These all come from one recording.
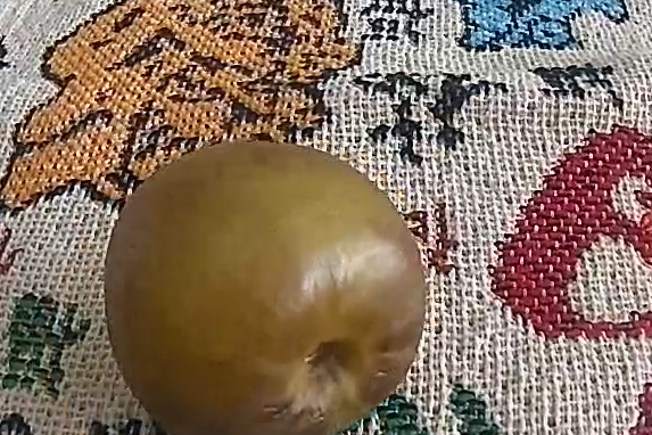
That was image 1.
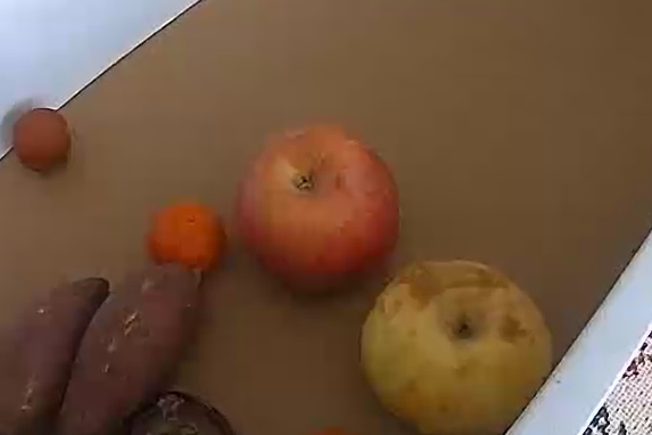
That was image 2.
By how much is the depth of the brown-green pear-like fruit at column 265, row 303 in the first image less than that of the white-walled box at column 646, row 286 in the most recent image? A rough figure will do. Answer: 10 centimetres.
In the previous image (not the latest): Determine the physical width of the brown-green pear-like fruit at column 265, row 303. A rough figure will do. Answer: 5 centimetres.
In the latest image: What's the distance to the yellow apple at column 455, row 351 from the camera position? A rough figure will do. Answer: 22 centimetres.
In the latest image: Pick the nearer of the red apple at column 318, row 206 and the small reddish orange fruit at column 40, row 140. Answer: The red apple.
